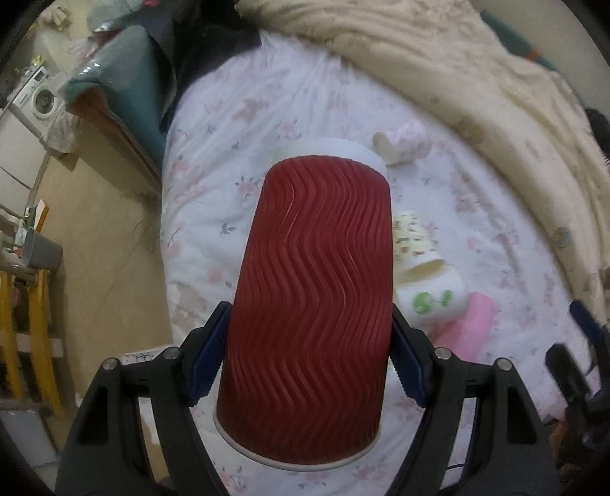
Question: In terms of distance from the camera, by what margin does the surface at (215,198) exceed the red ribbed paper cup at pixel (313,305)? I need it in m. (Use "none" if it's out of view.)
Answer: 0.204

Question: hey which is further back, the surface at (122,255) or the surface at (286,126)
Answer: surface at (122,255)

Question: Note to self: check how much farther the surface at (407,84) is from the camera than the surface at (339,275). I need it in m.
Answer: 0.261

